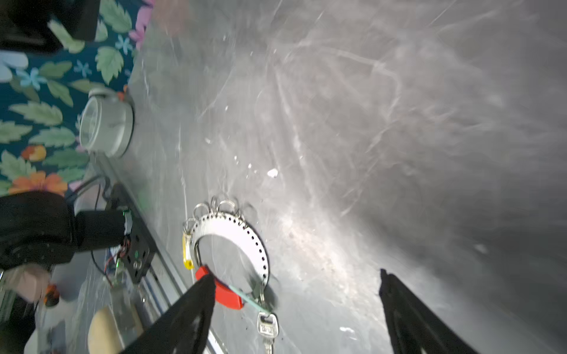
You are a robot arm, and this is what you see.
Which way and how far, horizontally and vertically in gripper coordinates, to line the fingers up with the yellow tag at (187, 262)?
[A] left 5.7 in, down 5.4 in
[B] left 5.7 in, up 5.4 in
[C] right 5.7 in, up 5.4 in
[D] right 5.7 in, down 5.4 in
[A] left 5.7 in, down 5.4 in
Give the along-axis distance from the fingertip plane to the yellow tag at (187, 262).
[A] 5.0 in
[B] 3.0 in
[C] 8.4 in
[A] 5.0 in
